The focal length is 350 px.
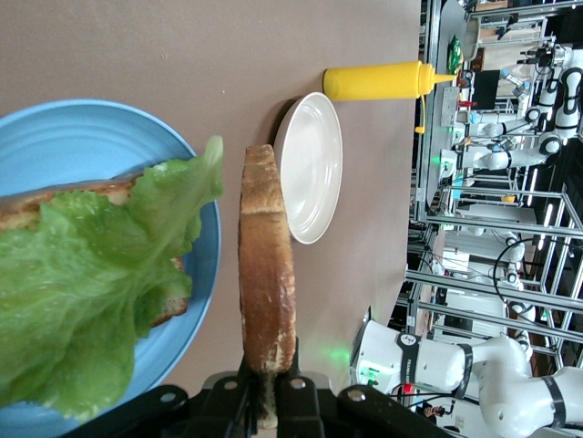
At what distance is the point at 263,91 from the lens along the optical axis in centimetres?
39.6

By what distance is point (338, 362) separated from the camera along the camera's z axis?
2.620 ft

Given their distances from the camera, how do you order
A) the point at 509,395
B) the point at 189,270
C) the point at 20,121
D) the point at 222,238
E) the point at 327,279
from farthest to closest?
the point at 509,395 > the point at 327,279 > the point at 222,238 > the point at 189,270 > the point at 20,121

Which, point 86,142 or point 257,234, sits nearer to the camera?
point 257,234

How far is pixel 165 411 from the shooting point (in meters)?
0.10

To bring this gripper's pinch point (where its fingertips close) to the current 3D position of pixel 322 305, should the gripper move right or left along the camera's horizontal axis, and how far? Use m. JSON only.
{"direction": "right", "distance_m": 0.062}

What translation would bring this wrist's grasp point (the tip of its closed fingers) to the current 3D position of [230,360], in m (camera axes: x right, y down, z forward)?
(-0.062, 0.094, 0.235)

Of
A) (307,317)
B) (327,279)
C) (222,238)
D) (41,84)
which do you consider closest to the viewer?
(41,84)

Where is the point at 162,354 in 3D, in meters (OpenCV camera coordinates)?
(-0.104, 0.103, 0.276)

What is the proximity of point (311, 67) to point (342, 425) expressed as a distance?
1.575 ft

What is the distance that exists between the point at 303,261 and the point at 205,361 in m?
0.24

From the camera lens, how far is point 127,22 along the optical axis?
0.784ft

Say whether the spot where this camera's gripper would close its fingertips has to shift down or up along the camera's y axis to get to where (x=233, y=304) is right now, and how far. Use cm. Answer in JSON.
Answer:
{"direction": "down", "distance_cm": 2.8}

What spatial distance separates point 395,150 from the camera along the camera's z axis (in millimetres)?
1105

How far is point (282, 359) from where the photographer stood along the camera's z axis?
109mm

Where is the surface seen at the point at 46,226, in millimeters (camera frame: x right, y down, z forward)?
(-119, 2, 168)

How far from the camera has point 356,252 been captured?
2.714 ft

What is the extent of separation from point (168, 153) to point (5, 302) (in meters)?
0.14

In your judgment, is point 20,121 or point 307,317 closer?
point 20,121

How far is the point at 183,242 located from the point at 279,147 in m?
0.19

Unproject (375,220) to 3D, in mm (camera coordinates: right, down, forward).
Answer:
(222, -7, 966)

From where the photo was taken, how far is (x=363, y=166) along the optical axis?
79.8 centimetres

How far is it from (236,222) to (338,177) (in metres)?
0.25

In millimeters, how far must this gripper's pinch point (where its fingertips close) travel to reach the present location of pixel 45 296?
111

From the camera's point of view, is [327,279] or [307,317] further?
[327,279]

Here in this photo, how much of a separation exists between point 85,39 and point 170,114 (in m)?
0.08

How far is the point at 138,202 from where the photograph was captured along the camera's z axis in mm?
229
